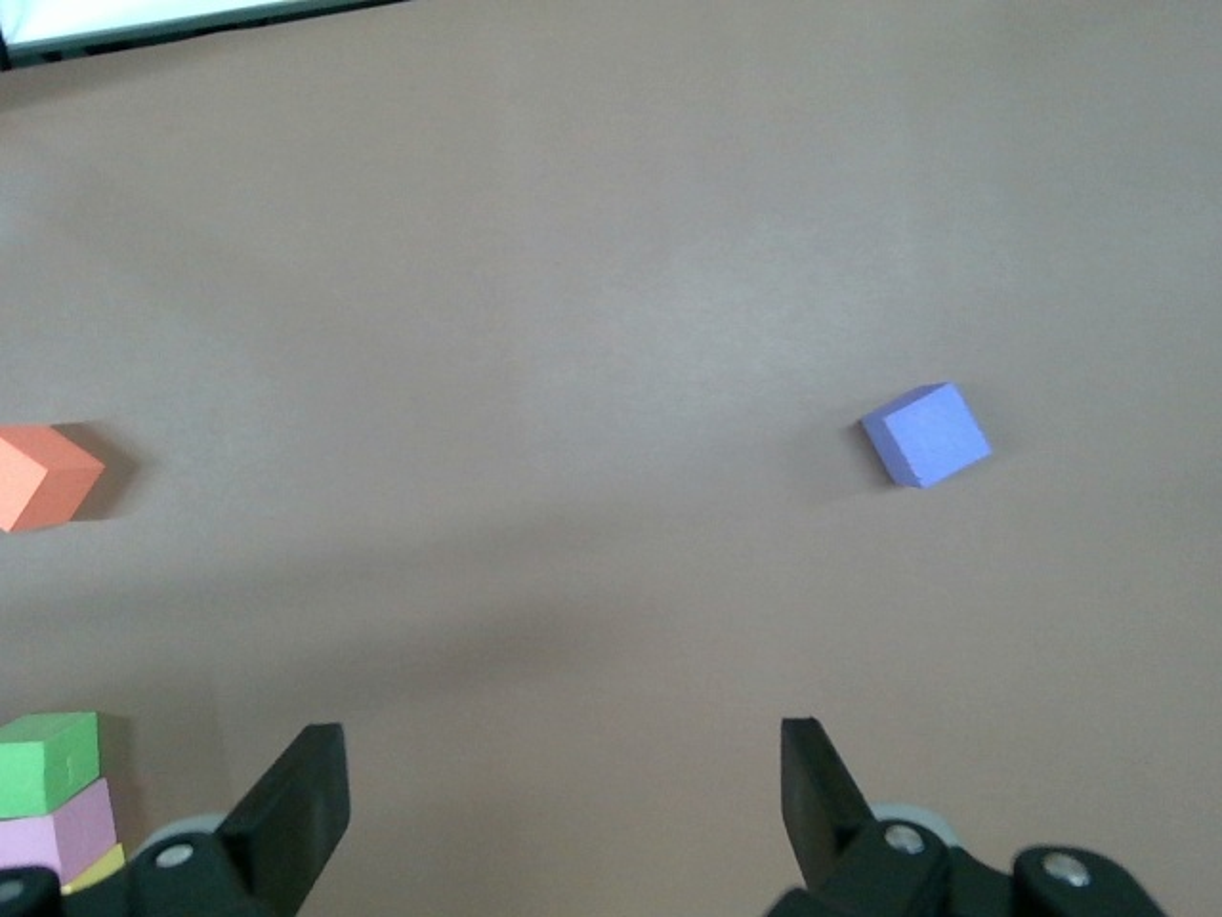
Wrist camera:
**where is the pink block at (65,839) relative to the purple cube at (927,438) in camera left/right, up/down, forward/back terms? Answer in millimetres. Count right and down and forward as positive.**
(-673, +320, +34)

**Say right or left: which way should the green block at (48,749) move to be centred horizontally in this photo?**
right

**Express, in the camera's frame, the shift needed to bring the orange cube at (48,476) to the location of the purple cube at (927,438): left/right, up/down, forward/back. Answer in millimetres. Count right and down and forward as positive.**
(+668, -29, -8)

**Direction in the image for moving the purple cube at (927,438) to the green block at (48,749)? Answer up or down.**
down

